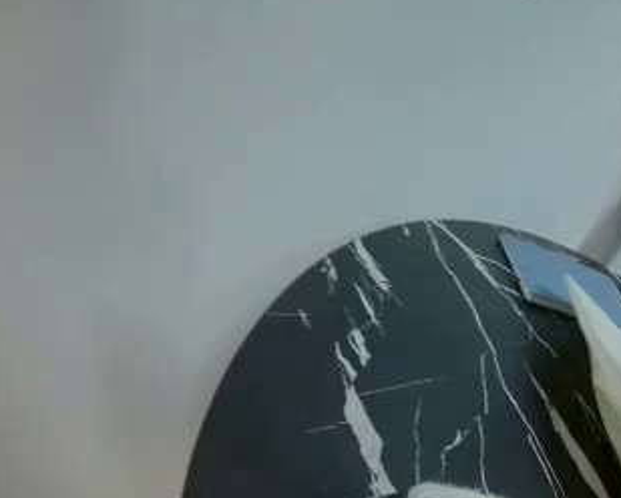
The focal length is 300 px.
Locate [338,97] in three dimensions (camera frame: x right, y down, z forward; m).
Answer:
(0.018, -0.129, 0.262)

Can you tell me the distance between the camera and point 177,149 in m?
0.239

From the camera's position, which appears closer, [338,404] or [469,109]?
[338,404]

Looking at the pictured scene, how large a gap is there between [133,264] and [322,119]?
19.6cm

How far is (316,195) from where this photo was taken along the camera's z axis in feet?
0.996

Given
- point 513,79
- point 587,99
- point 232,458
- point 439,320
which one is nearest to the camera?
point 232,458

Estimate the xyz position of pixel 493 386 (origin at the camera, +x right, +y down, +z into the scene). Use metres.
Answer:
(0.123, 0.091, 0.165)

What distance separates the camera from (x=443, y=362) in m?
0.183

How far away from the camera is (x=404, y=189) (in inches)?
13.38

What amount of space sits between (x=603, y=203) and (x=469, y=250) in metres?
0.575

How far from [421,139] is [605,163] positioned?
503 millimetres

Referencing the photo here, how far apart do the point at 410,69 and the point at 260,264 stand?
9.09 inches

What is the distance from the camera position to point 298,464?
4.85 inches

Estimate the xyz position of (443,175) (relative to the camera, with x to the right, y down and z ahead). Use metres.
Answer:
(0.152, -0.095, 0.348)

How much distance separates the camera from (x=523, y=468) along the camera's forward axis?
0.369 feet

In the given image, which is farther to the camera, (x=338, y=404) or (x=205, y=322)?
(x=205, y=322)

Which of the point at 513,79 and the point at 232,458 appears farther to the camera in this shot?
the point at 513,79

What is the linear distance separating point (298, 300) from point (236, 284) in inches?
4.34

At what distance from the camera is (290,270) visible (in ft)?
1.099

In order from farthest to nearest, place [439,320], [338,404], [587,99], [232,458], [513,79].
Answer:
[587,99] > [513,79] > [439,320] > [338,404] > [232,458]

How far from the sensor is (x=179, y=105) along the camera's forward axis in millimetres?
224

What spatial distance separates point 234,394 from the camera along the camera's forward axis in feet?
0.513

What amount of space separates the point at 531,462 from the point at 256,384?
0.175 m
